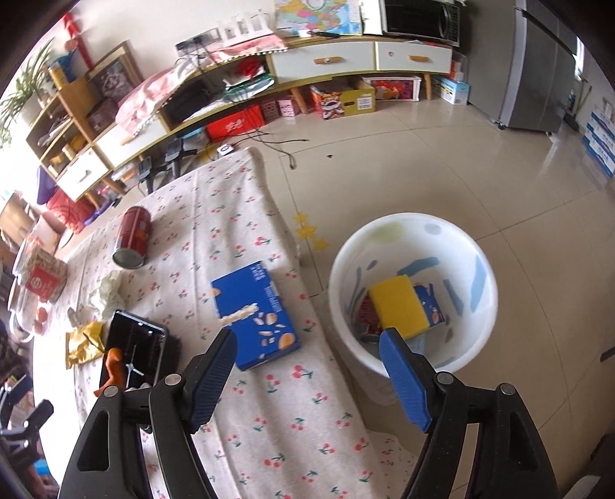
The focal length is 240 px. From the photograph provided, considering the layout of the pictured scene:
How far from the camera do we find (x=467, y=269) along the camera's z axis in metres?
0.245

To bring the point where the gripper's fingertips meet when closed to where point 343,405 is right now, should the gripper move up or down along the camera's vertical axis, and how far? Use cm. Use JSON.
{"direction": "down", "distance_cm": 7.8}

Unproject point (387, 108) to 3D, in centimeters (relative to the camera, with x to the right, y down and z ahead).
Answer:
(39.8, -82.1, 94.9)

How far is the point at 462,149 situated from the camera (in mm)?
745

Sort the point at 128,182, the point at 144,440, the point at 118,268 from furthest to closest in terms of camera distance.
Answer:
the point at 128,182 > the point at 118,268 > the point at 144,440

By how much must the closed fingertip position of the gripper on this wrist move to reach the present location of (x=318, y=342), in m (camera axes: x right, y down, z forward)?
(0.007, 0.028, 0.076)

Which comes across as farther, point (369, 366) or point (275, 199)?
point (275, 199)

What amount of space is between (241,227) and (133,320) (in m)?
0.175

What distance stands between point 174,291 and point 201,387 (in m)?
0.221

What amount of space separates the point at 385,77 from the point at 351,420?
53.26 inches

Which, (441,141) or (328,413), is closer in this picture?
(328,413)

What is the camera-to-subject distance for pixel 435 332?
32.3 centimetres

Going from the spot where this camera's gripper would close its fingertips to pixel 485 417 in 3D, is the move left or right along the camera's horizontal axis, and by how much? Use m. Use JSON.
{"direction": "right", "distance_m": 0.060}

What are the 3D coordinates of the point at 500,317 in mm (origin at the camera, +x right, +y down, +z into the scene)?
(488, 120, 450)

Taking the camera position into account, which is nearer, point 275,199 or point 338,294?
point 338,294

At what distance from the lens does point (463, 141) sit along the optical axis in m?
0.773

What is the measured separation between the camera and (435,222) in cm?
24.7

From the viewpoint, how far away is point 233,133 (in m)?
0.989

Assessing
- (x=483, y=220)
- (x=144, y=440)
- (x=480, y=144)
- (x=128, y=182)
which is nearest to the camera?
(x=144, y=440)

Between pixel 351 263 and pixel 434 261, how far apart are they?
0.132 m

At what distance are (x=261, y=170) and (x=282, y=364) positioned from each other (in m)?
0.293

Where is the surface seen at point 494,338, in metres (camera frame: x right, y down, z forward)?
(0.456, 0.167, 0.432)

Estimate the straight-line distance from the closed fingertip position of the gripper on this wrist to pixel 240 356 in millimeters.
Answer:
85

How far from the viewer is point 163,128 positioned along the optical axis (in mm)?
788

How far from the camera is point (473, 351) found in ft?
0.585

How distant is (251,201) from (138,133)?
99.9 cm

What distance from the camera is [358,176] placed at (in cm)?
72.9
